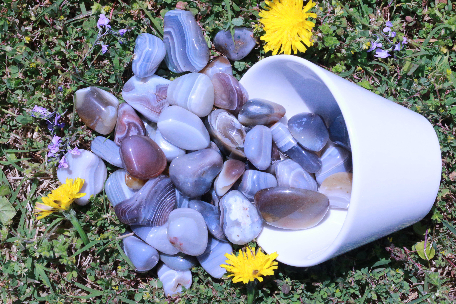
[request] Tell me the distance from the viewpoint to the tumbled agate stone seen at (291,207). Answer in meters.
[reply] 0.237 meters
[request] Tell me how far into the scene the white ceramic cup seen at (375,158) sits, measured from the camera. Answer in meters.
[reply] 0.200 meters
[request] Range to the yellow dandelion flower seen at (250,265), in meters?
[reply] 0.236 meters
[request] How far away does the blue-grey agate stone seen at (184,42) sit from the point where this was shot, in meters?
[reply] 0.257 meters
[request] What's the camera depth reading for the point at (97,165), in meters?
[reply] 0.267 meters
